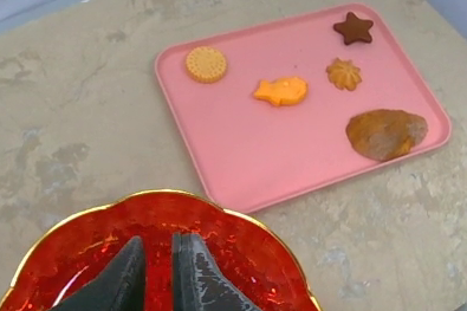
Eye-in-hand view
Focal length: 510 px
(1) Which would hide a larger part of the camera image when carried close to the lens, the pink tray at (271, 153) or the brown pastry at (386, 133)?
Solution: the pink tray
(2) Suppose a drawer is sized exactly for the pink tray at (271, 153). Could the brown pastry go in it?
Solution: yes
(3) Gust hitting the brown pastry on its outward-facing side: would it move left or right in the photo?
Solution: left
